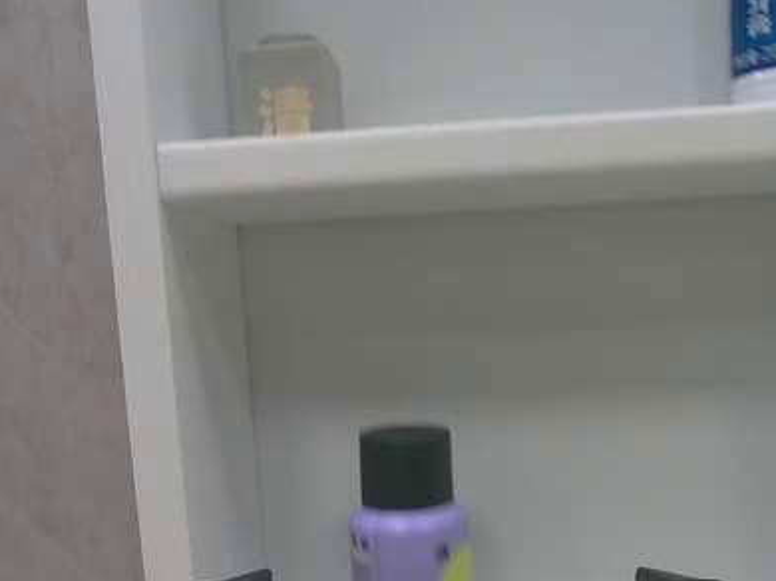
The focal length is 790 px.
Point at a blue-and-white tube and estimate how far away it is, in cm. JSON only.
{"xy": [769, 6], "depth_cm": 28.7}
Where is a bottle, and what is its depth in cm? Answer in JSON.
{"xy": [408, 540], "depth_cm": 27.2}
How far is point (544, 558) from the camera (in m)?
0.358
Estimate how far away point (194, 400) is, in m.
0.277
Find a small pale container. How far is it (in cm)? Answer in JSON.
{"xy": [289, 84], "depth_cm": 27.5}
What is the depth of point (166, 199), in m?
0.253
